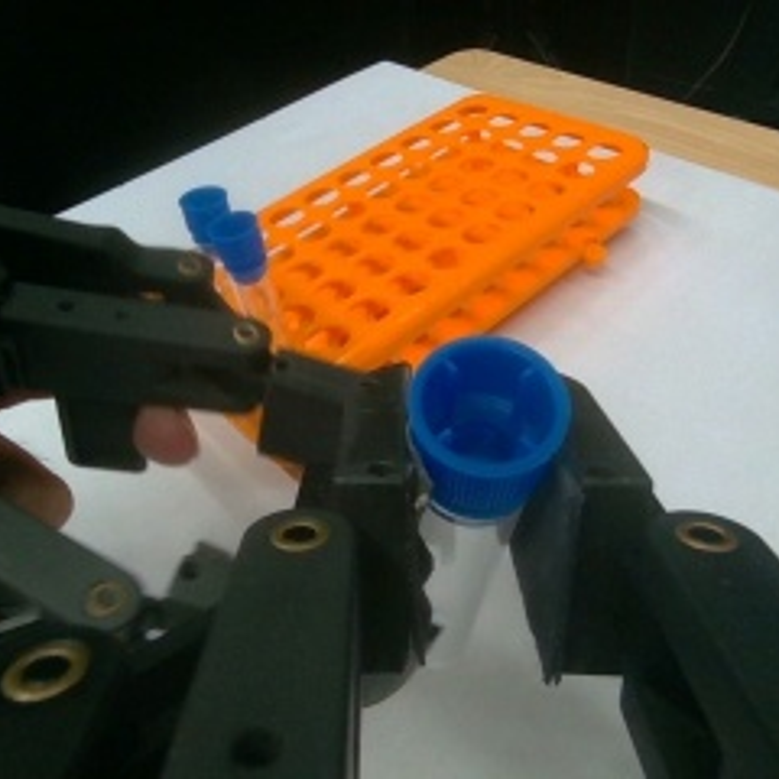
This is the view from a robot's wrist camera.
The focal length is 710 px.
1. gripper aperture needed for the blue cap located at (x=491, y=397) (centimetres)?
1.8 centimetres, roughly.
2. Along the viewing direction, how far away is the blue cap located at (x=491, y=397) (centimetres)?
Estimated at 8.5 centimetres.
